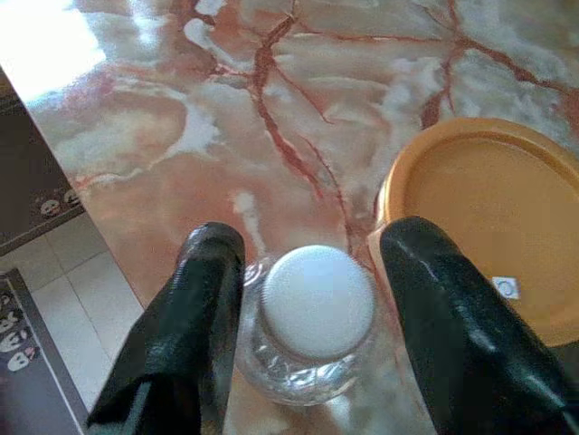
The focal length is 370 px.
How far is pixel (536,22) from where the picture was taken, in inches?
13.7in
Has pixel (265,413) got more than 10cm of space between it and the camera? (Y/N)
Y
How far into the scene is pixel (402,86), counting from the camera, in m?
0.301m
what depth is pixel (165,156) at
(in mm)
260mm
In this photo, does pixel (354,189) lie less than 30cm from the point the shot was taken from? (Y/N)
Y
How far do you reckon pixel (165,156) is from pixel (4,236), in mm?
1000mm
